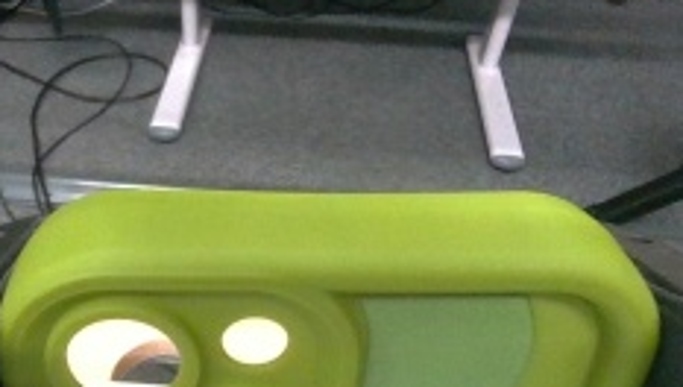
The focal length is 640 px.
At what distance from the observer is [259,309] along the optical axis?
6.8 centimetres

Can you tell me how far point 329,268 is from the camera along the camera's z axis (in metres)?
0.067

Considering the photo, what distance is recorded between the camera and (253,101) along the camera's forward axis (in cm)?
153.2

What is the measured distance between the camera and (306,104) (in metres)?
1.550

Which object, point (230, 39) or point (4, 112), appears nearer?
point (4, 112)

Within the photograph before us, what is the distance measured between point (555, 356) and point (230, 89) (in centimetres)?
153.1

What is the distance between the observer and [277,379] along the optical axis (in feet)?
0.237

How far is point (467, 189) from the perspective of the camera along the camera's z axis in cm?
141.0

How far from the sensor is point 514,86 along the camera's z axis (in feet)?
5.598

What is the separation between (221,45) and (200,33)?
72mm

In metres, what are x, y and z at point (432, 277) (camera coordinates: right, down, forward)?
(0.009, 0.009, 0.069)

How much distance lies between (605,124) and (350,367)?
1.690 m

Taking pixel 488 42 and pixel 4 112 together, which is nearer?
pixel 4 112

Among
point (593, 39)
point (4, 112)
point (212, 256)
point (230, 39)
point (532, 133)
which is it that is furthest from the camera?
point (593, 39)

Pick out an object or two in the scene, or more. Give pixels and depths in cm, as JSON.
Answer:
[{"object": "lime-green phone case", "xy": [323, 365], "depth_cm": 7.2}]

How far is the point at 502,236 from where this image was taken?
2.92 inches

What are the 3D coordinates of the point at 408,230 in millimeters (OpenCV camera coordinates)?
(7, 4, 72)

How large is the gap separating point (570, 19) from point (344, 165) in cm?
97.2
